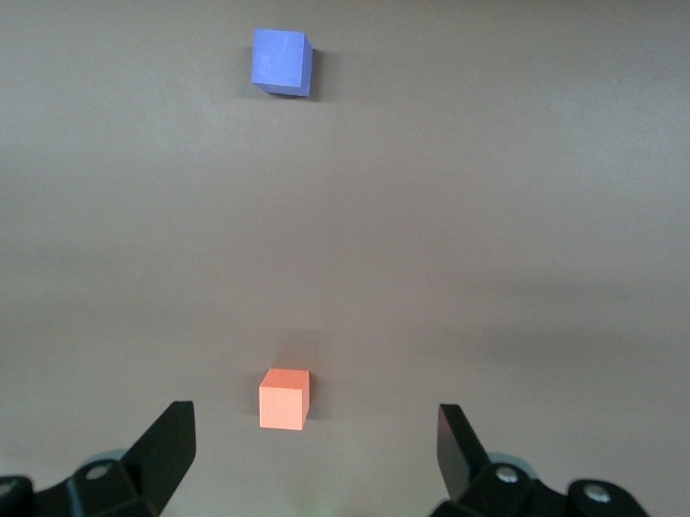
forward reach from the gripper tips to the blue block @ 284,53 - 13.8 in
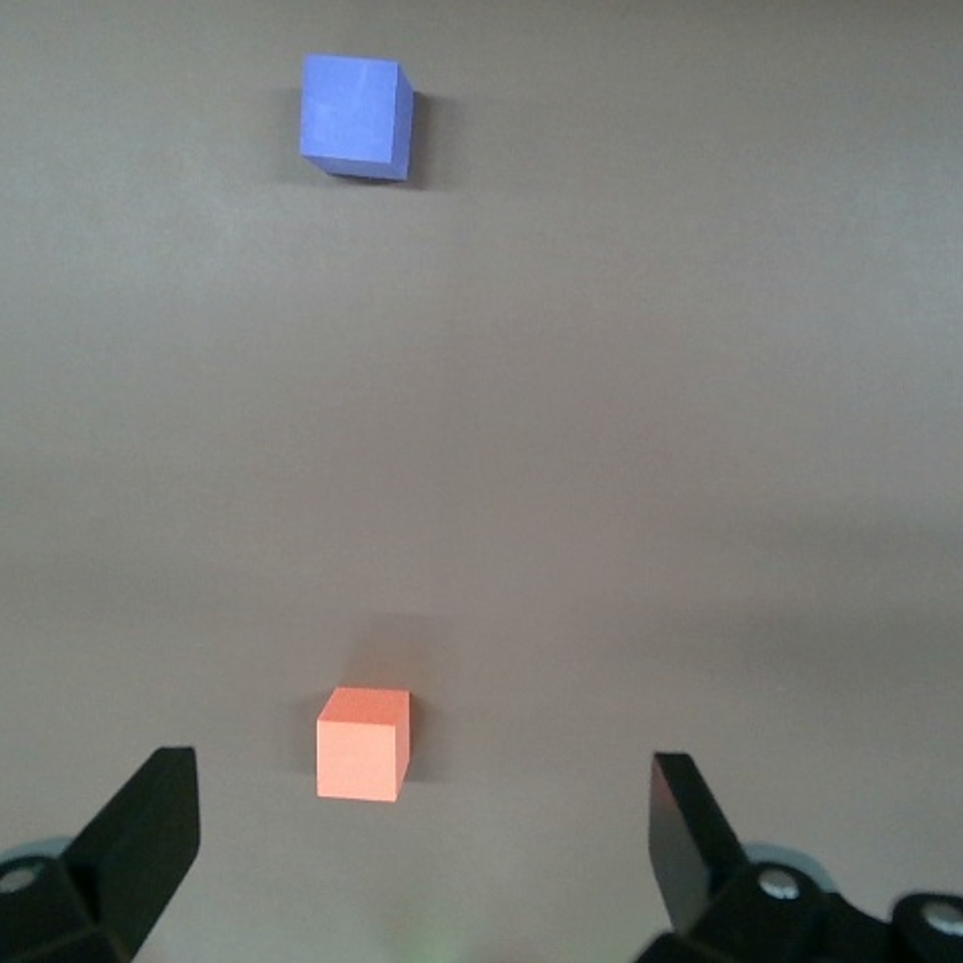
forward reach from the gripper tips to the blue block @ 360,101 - 13.8 in
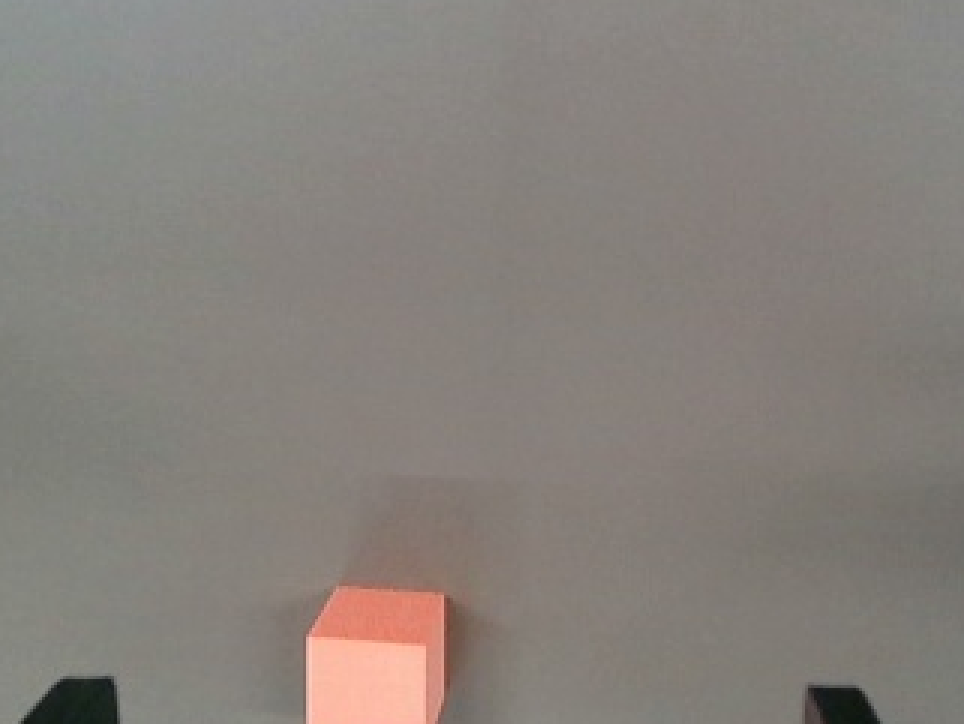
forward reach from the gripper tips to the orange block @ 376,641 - 15.7 in
